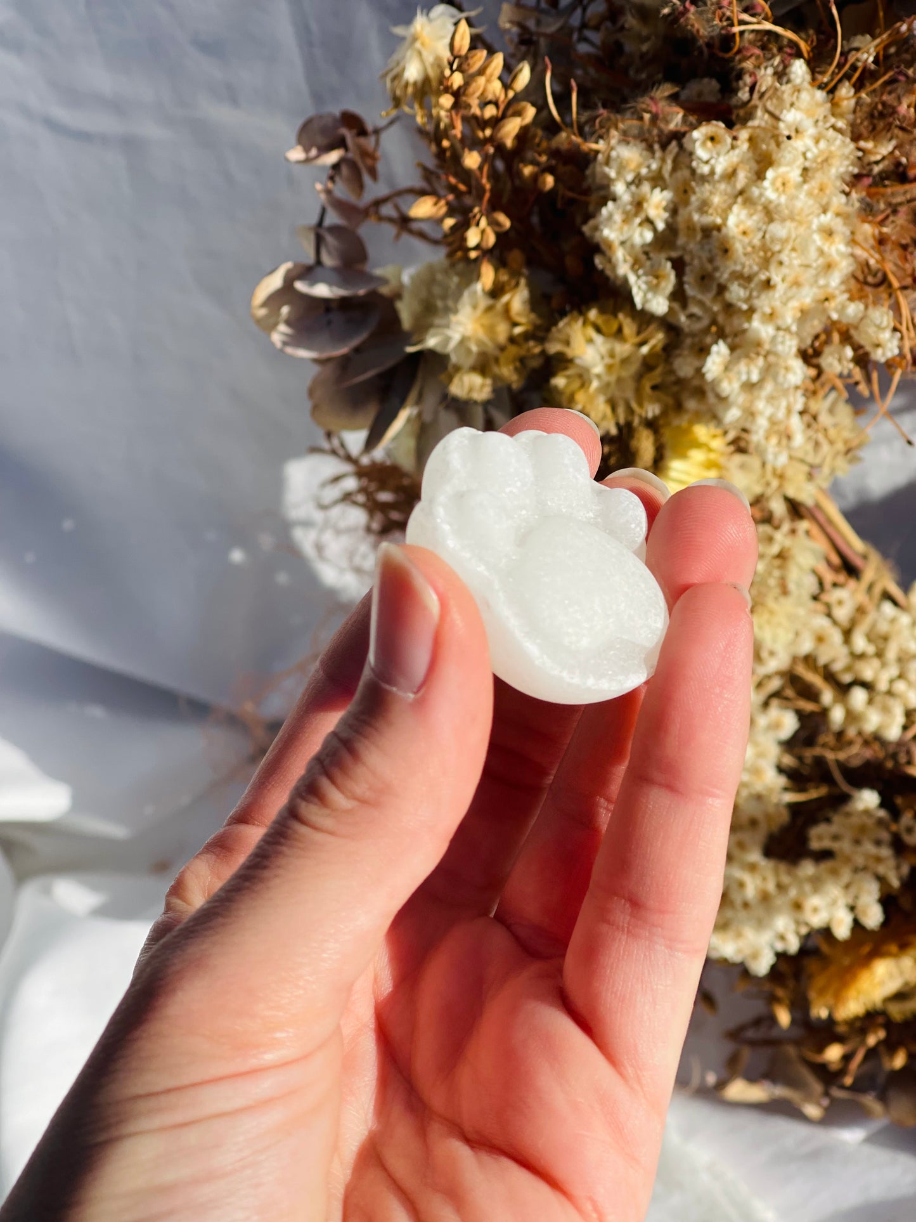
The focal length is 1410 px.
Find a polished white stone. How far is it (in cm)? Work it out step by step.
Pixel: (544, 561)
Opposite edges: (456, 432), (632, 688)
Size in the image = √((632 - 456)² + (688 - 432)²) = 311 px
Real size ≈ 4.1 cm
Depth = focal length · real size / size in the image = 1410 · 4.1 / 311 = 18.6 cm
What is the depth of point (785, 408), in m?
0.218
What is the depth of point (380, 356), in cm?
25.0
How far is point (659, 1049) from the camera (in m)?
0.187
